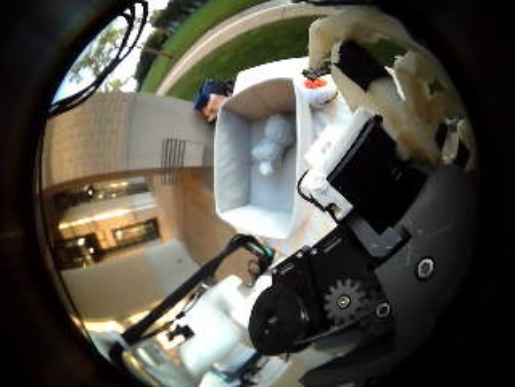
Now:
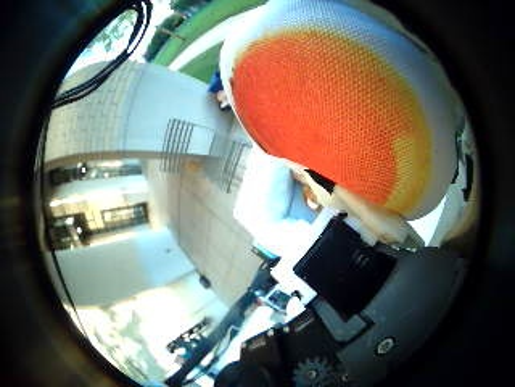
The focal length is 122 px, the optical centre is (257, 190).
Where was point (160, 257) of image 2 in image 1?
[172, 267]
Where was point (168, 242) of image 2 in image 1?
[179, 253]
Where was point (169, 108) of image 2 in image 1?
[162, 129]
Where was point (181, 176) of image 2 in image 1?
[183, 189]
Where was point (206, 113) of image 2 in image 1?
[195, 129]
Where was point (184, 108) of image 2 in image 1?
[175, 128]
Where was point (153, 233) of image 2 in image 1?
[164, 245]
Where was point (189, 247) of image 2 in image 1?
[198, 255]
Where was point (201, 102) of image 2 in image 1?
[190, 120]
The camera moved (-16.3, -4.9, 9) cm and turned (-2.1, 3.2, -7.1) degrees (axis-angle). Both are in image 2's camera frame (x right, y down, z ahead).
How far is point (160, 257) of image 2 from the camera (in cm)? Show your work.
In image 1: (172, 267)
Lens distortion: too large to triangulate
Depth ≈ 259.1 cm
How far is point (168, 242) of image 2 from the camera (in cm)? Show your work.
In image 1: (179, 253)
Lens distortion: too large to triangulate
Depth ≈ 311.7 cm
